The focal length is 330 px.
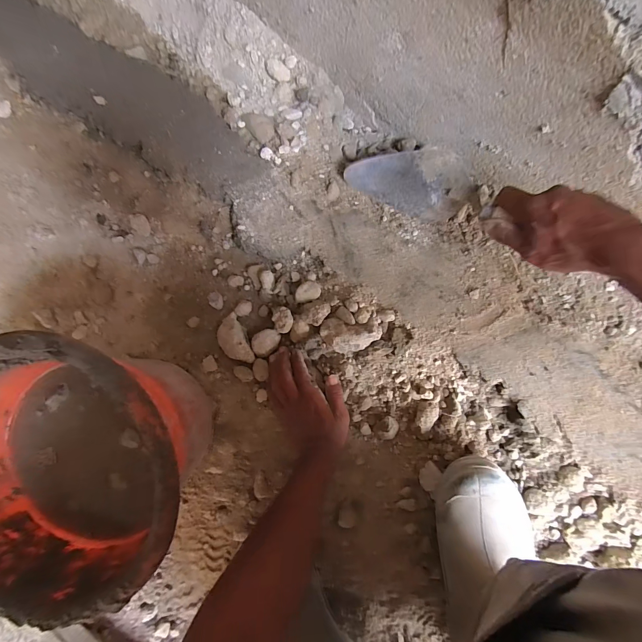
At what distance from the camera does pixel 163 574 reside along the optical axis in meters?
0.510

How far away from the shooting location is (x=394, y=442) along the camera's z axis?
0.476 meters

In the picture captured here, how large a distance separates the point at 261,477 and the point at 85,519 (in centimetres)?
21.5

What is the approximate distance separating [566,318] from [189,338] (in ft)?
1.775

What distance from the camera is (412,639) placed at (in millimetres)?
457

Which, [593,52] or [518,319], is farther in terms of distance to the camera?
[518,319]

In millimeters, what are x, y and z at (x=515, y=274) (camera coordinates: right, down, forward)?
(272, -64, 458)

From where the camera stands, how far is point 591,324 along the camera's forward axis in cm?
44.1

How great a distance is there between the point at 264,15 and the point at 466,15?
0.954 feet

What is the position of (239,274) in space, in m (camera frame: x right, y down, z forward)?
(-0.124, -0.071, 0.504)

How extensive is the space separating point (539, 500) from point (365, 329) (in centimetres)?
31.3

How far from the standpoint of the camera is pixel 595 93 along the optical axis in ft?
0.929

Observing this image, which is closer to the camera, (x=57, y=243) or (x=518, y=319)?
(x=518, y=319)

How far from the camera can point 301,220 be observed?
46.7cm

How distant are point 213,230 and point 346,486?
0.429 m

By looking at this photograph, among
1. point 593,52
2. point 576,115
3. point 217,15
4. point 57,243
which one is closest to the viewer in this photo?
point 593,52

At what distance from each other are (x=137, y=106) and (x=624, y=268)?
2.121ft

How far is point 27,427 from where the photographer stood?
1.331 ft

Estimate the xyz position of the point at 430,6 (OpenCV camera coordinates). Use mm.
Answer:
(100, -289, 302)

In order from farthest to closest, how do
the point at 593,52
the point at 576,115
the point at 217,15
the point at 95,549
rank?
the point at 217,15, the point at 95,549, the point at 576,115, the point at 593,52

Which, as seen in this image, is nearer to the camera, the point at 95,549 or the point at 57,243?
the point at 95,549

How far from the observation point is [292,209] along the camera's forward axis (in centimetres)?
46.9

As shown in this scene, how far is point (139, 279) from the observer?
20.92 inches
